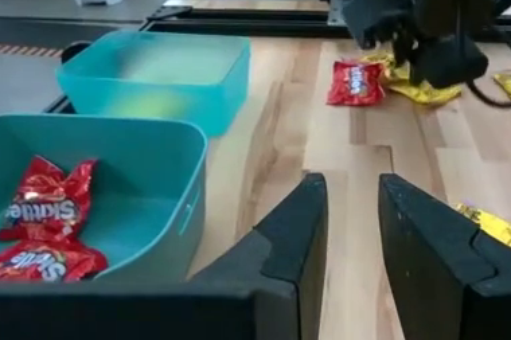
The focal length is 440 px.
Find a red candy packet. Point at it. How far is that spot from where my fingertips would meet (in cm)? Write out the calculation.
Where the fingertips would meet: at (354, 191), depth ≈ 11.0 cm
Red candy packet: at (49, 210), depth ≈ 33.6 cm
Forward = object depth - fingertip depth = 33.6 - 11.0 = 22.6 cm
Right of the fingertips ≈ -21.6 cm
Down from the fingertips ≈ 5.5 cm
Straight-line distance = √(forward² + right² + down²) = √(22.6² + (-21.6)² + 5.5²) = 31.7 cm
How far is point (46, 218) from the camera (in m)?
0.335
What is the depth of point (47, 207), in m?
0.336
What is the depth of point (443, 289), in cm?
6.5
